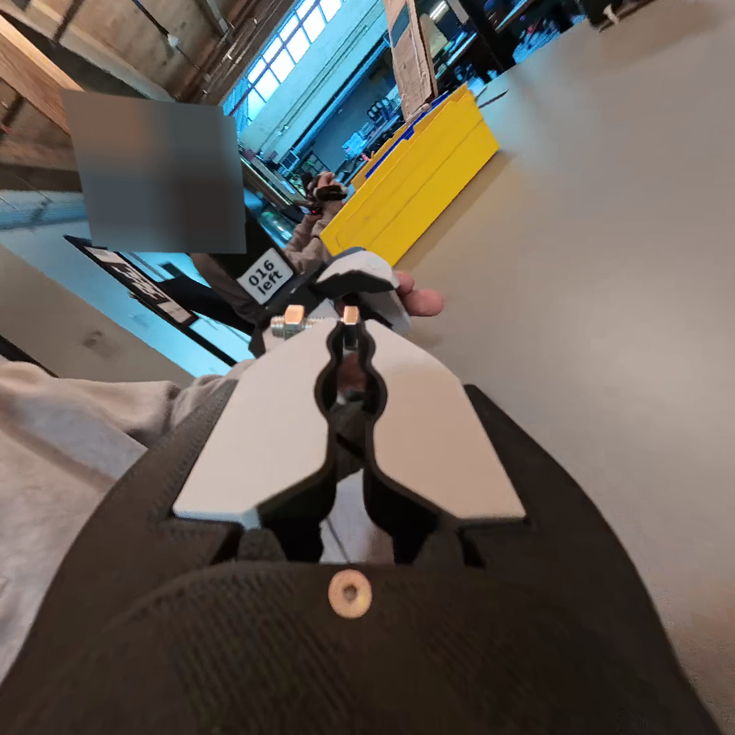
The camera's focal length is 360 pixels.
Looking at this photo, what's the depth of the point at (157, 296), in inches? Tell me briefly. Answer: Measured from the camera, the point at (157, 296) is 36 inches away.
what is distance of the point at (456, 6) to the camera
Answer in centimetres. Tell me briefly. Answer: The point at (456, 6) appears at a camera distance of 306 centimetres.
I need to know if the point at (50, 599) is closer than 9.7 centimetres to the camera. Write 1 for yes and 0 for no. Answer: 1
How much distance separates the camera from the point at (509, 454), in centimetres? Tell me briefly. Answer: The point at (509, 454) has a depth from the camera of 8 centimetres.
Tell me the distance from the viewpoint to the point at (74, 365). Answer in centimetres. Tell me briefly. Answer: The camera sees the point at (74, 365) at a depth of 350 centimetres.
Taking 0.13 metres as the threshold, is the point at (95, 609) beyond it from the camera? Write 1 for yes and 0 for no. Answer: 0
